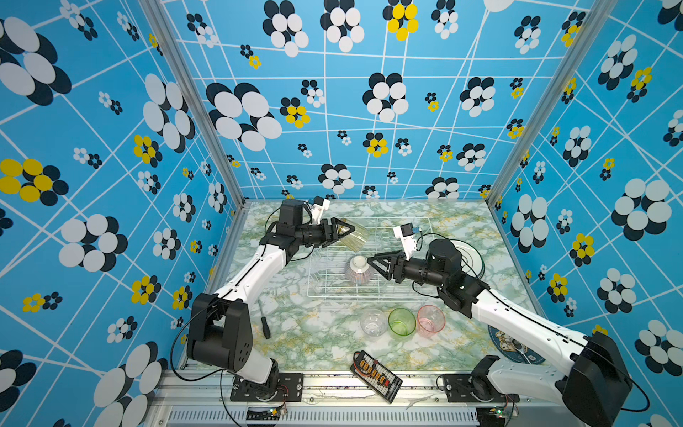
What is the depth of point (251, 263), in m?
0.548
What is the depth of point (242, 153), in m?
1.074
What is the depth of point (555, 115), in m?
0.878
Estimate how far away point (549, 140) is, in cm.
90.8
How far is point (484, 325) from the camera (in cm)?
86.2
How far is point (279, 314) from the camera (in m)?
0.894
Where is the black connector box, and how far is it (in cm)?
(382, 382), 74.6 cm
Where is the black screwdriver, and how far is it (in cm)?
(264, 325), 85.6 cm
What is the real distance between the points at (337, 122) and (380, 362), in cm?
82.9
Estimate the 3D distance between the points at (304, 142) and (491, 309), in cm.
85.6
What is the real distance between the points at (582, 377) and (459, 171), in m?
0.870
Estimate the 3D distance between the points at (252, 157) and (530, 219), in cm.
113.5
